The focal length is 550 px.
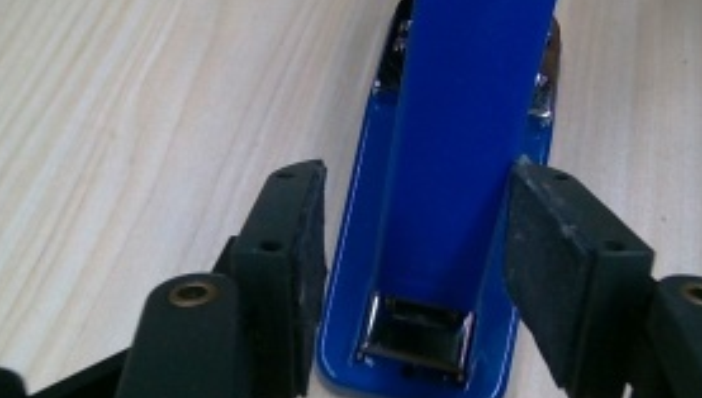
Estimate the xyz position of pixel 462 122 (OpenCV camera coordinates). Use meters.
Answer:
(0.021, -0.014, 0.103)

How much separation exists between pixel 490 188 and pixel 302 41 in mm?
115

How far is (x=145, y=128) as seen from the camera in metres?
0.185

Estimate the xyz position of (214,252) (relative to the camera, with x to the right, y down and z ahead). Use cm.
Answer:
(-4.0, 1.6, 16.3)

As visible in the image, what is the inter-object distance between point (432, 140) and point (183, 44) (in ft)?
0.424

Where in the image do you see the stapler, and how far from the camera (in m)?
(465, 95), 0.101 m

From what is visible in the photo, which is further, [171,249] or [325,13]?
[325,13]

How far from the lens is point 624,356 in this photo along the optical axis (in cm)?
7.4

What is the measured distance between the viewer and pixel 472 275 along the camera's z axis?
11.9 centimetres

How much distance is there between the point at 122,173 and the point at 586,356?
15.0cm

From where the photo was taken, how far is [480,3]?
0.096 meters

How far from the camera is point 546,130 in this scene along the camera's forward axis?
0.518 feet

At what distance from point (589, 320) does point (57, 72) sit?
195 mm

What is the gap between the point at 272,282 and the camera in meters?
0.075

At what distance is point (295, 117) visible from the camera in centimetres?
18.3

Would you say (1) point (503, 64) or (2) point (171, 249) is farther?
(2) point (171, 249)

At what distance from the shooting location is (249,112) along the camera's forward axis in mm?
185

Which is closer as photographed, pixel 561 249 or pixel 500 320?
pixel 561 249
